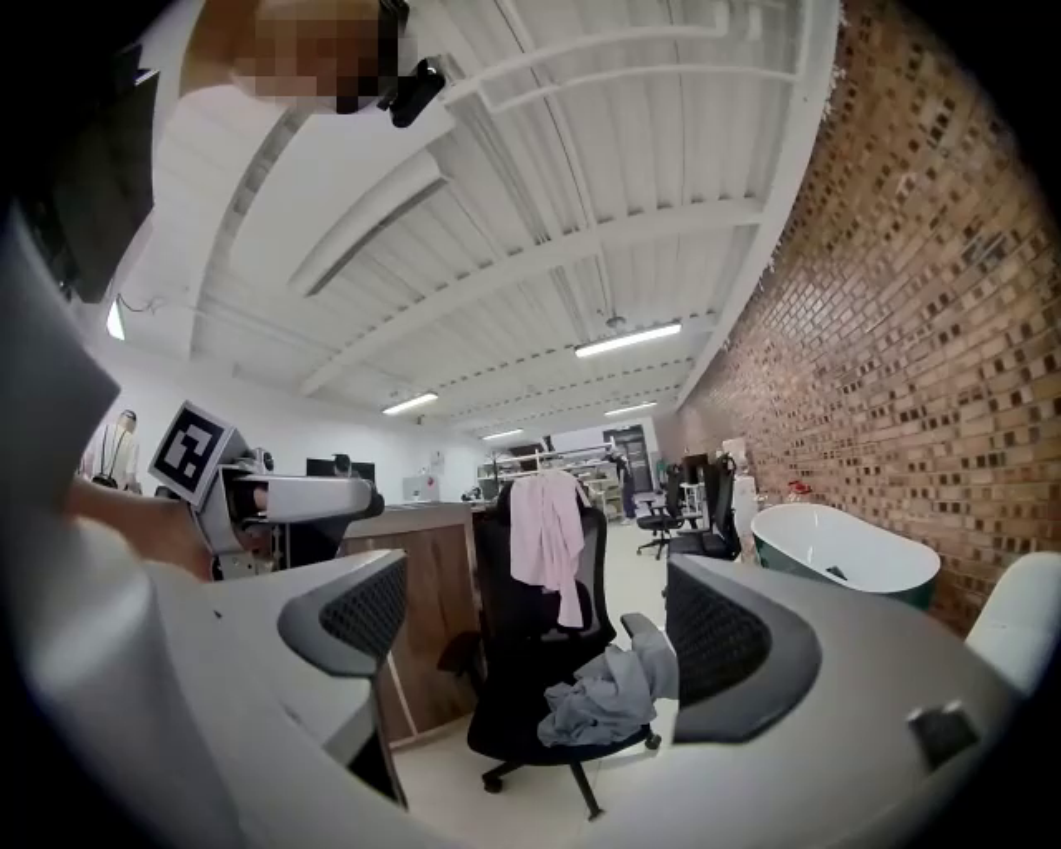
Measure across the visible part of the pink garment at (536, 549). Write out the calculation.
True size ≈ 26.4 cm
Edge pixels: (509, 549), (581, 549)
Apparent size = 581 − 509 = 72 px
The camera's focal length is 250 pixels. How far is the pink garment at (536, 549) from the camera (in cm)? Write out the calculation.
Distance = focal length × true size / apparent size = 250 × 26.4 / 72 = 91.7 cm
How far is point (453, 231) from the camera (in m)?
1.484
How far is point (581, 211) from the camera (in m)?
1.443
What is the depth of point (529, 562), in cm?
84.9
